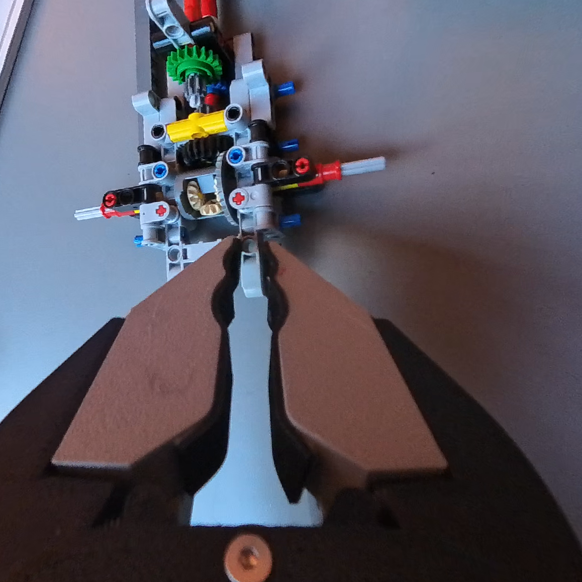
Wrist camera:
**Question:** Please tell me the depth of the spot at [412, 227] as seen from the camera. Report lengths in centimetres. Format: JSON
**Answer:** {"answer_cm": 15.8}

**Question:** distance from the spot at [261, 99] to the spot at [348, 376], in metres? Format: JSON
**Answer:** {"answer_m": 0.117}

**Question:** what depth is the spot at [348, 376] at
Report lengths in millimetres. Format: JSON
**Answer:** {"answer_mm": 82}

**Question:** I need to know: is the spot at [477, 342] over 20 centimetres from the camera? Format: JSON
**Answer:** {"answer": false}

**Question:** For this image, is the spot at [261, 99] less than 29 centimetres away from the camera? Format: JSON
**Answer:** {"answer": true}

